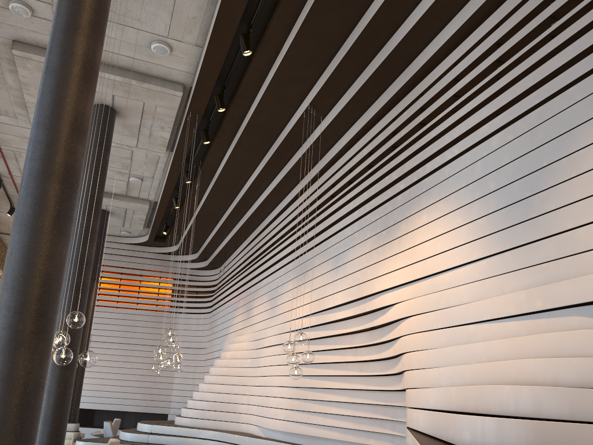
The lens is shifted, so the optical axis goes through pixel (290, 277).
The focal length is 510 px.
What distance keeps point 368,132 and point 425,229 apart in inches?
91.3

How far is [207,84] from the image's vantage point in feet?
24.2

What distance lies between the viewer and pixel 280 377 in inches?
343

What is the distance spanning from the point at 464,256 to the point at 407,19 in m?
2.66

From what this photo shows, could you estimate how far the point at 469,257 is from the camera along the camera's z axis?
14.5 feet

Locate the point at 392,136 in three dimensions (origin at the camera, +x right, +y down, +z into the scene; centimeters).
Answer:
(124, -173, 624)

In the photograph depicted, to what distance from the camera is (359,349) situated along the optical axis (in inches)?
266

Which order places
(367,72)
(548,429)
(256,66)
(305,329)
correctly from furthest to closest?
(305,329), (256,66), (367,72), (548,429)

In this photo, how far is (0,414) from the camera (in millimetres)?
3105

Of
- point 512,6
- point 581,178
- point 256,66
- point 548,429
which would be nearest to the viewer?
point 548,429

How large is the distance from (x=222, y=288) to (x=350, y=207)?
8183 millimetres

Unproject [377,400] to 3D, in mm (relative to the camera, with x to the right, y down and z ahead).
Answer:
(1128, 1590, 6642)

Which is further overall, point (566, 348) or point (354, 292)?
point (354, 292)

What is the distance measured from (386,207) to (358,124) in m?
1.64

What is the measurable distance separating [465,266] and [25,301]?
347cm

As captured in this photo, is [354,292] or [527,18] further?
[354,292]

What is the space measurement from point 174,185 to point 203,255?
4.48 metres

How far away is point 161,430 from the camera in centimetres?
1031

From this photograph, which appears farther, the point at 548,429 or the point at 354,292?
the point at 354,292

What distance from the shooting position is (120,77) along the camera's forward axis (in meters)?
7.44

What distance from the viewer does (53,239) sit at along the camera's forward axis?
3423mm

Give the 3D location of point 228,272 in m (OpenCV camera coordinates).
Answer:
(-1.74, -0.16, 14.33)

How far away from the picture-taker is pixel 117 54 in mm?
7151
